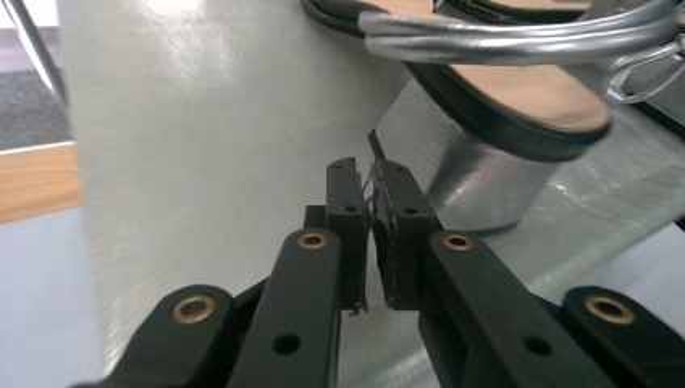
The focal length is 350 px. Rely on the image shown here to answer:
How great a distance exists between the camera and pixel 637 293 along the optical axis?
1.219ft
